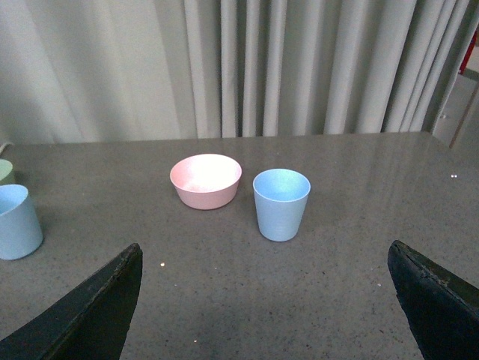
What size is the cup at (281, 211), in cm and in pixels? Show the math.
Actual size ≈ 10.4 cm
Endpoints: (281, 169), (281, 241)
Apparent size = 241 − 169 = 72 px
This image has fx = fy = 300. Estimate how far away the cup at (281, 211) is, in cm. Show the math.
Distance from the camera = focal length × actual size ÷ apparent size = 300 × 10.4 ÷ 72 = 43.3 cm
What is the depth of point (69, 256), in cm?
41.2
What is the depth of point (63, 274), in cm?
38.5
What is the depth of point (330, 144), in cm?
70.0
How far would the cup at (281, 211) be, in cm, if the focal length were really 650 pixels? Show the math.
Distance from the camera = focal length × actual size ÷ apparent size = 650 × 10.4 ÷ 72 = 93.9 cm
